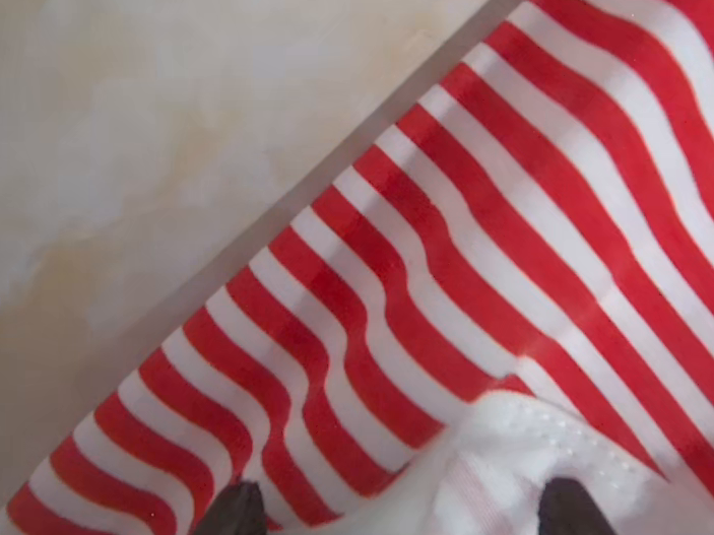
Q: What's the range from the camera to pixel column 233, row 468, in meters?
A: 0.120
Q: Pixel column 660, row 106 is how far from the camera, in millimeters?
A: 96
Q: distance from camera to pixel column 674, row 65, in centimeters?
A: 9.4
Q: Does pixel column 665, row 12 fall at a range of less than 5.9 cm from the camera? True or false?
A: false
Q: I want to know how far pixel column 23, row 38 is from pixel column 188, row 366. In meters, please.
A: 0.057
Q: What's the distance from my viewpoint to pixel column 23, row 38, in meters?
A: 0.110
